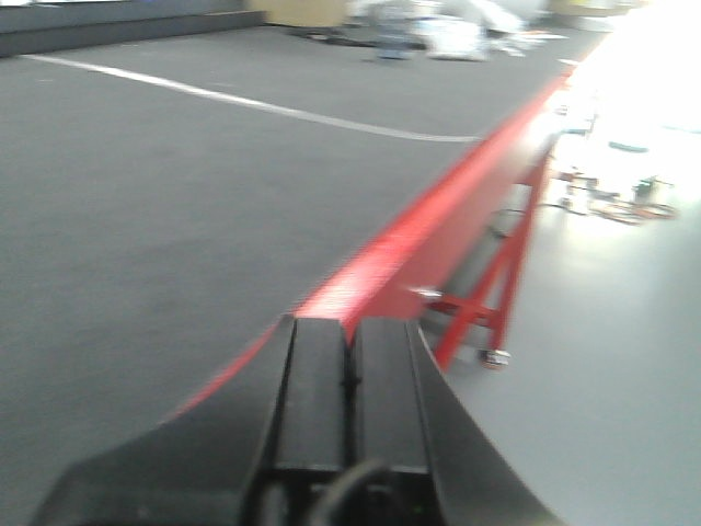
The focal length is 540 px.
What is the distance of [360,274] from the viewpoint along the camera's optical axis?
0.385 m

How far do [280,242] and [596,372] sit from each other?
51.47 inches

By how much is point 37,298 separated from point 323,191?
27.5 centimetres

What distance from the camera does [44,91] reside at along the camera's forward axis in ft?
2.809

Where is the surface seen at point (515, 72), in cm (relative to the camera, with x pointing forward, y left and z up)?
(118.8, -38.8, 36.2)

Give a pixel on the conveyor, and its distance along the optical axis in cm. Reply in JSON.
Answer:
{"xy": [164, 197], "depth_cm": 49.6}

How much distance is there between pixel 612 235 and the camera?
224.5 centimetres

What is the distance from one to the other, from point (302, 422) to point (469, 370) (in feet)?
4.679

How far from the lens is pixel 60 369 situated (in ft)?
0.947

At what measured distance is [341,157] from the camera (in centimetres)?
63.3

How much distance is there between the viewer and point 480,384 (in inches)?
54.46

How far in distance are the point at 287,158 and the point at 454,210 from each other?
0.204 meters

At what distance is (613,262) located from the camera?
2027mm

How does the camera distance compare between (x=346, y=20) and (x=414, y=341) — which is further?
(x=346, y=20)

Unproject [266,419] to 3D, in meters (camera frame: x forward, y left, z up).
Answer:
(0.081, 0.011, -0.027)

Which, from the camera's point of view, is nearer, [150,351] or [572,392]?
[150,351]

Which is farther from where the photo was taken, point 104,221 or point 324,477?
point 104,221

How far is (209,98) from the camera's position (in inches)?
33.86
